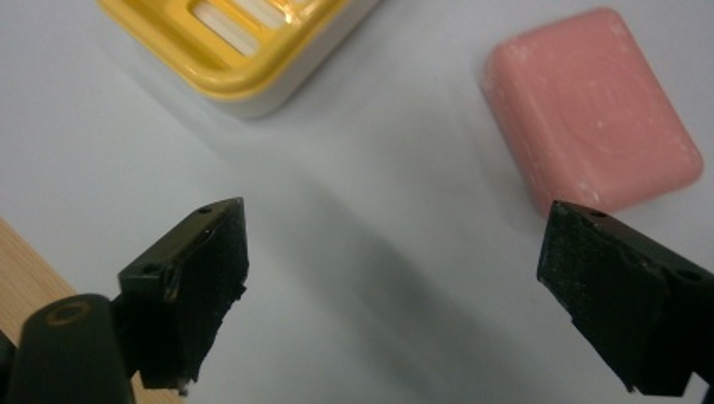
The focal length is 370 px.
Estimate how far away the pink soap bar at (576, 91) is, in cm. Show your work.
Physical size ≈ 7.2 cm
Edges: (547, 28), (629, 205)
Apparent size = sqrt((629 - 547)^2 + (205 - 28)^2) = 195 px
Depth = focal length * physical size / apparent size = 370 * 7.2 / 195 = 13.7 cm
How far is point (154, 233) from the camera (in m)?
0.159
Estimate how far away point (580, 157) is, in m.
0.128
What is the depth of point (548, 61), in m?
0.137
